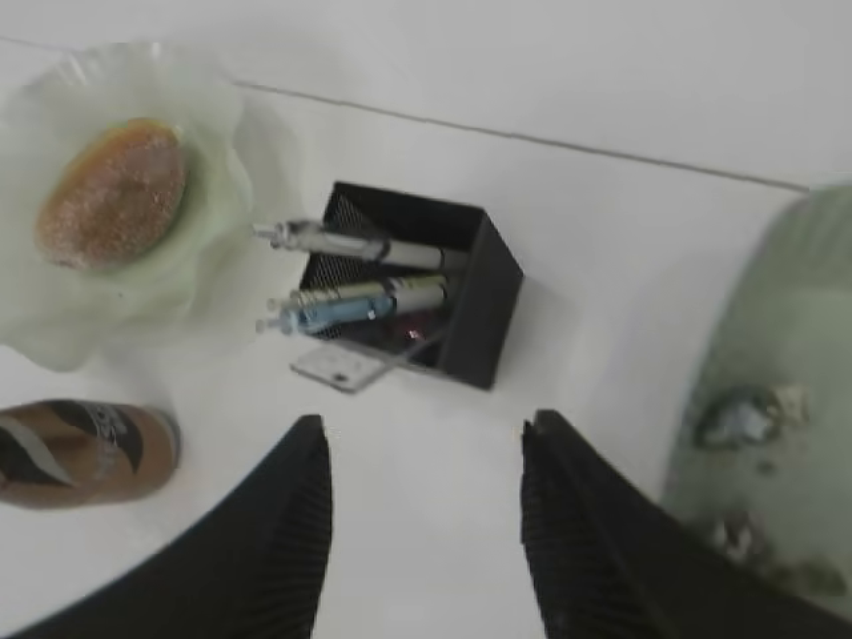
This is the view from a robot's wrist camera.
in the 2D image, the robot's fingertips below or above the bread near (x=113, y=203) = below
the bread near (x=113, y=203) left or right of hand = left
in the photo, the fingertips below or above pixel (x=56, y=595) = above
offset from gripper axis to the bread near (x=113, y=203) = 180 mm left, then 41 mm down
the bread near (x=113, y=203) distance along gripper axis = 288 mm
